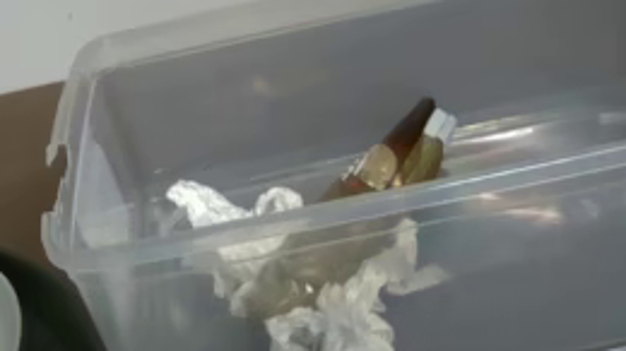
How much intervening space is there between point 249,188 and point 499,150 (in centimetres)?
13.9

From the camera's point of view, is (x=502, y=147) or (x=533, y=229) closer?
(x=533, y=229)

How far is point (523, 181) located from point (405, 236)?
1.55 inches

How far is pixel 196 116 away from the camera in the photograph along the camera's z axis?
413mm

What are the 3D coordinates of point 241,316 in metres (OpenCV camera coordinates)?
(-0.025, 0.047, 0.266)

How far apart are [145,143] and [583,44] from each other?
0.246 metres

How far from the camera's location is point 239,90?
0.411 meters

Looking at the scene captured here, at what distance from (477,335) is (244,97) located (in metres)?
0.185

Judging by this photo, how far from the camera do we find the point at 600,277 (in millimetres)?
285

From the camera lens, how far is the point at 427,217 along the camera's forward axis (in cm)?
25.0

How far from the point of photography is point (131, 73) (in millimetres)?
382

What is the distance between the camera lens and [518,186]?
0.250 m

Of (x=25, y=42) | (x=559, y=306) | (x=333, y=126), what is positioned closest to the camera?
(x=559, y=306)

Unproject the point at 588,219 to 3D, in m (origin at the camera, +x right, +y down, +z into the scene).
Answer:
(0.088, 0.014, 0.269)

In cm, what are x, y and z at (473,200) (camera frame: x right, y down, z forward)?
(4.8, 0.7, 25.0)

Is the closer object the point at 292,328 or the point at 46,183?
the point at 292,328

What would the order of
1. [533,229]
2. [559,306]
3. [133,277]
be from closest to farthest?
[133,277] < [533,229] < [559,306]

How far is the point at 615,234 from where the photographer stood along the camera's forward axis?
27.5cm

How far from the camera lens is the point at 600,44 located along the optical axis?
451 mm

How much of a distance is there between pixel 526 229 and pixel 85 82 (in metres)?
0.204

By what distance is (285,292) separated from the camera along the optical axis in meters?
0.263

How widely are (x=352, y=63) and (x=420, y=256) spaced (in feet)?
0.594
